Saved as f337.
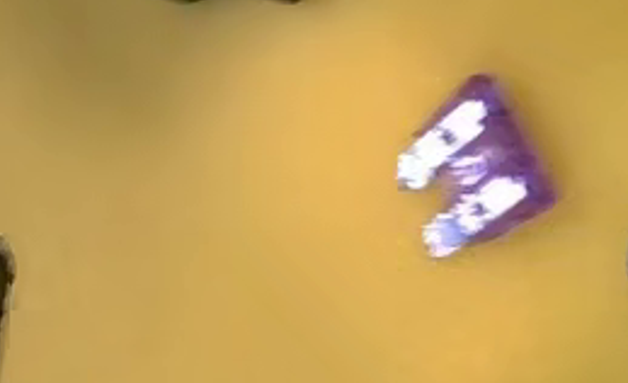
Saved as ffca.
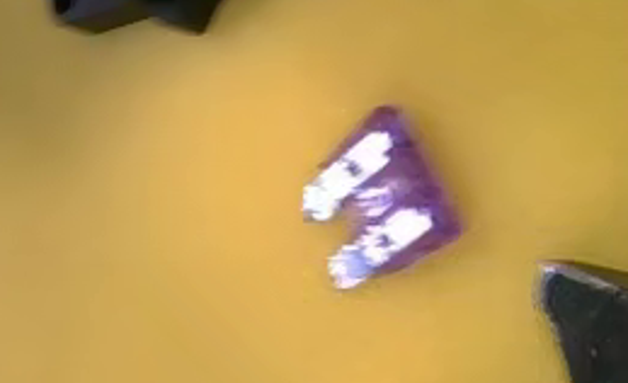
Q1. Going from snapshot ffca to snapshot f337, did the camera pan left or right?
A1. left

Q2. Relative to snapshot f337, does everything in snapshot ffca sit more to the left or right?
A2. left

